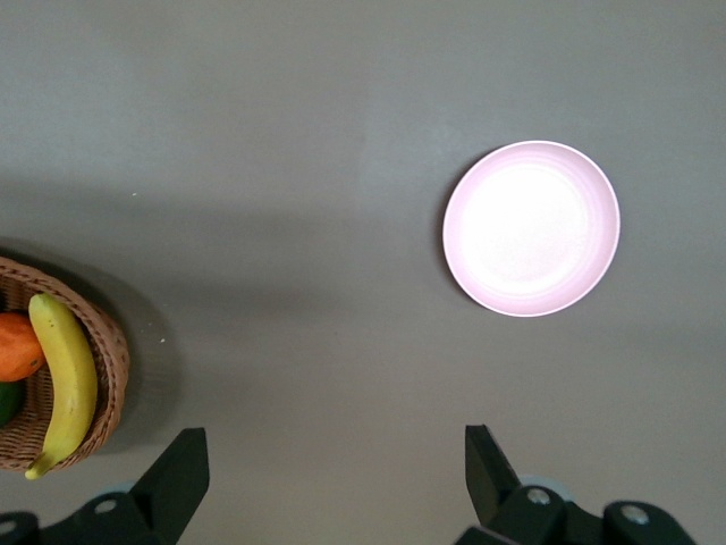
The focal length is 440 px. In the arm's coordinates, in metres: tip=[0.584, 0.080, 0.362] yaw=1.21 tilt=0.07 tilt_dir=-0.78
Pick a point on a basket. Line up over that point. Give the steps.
Basket: pixel (107, 354)
Where the gripper would land: (362, 268)
Error right in the picture ≈ -0.277 m
Error up in the picture ≈ -0.080 m
Picture right, in the arm's axes = (cos(yaw), sin(yaw)) = (cos(1.21), sin(1.21)) = (0.353, 0.936)
Picture up, in the arm's axes = (-sin(yaw), cos(yaw)) = (-0.936, 0.353)
Move = error right · picture right + error up · picture up = -0.277 · (0.353, 0.936) + (-0.080) · (-0.936, 0.353) = (-0.023, -0.288) m
Target = tip + move = (0.584, 0.080) + (-0.023, -0.288) = (0.561, -0.208) m
Length of the move = √((-0.023)² + (-0.288)²) = 0.289 m
Already lined up (within 0.02 m)? 0.289 ≥ 0.02, so no
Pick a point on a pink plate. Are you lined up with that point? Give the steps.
Pink plate: pixel (533, 215)
Where the gripper would land: (362, 268)
Error right in the picture ≈ 0.197 m
Error up in the picture ≈ 0.061 m
Picture right, in the arm's axes = (cos(yaw), sin(yaw)) = (cos(1.21), sin(1.21)) = (0.353, 0.936)
Picture up, in the arm's axes = (-sin(yaw), cos(yaw)) = (-0.936, 0.353)
Move = error right · picture right + error up · picture up = 0.197 · (0.353, 0.936) + 0.061 · (-0.936, 0.353) = (0.012, 0.206) m
Target = tip + move = (0.584, 0.080) + (0.012, 0.206) = (0.596, 0.286) m
Length of the move = √(0.012² + 0.206²) = 0.206 m
Lined up (within 0.02 m)? 0.206 ≥ 0.02, so no
